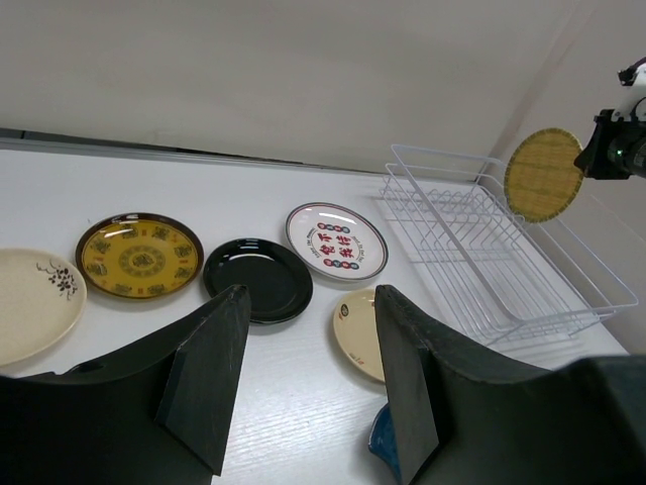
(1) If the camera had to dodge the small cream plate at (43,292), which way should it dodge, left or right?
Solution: right
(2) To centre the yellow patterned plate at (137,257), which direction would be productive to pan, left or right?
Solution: left
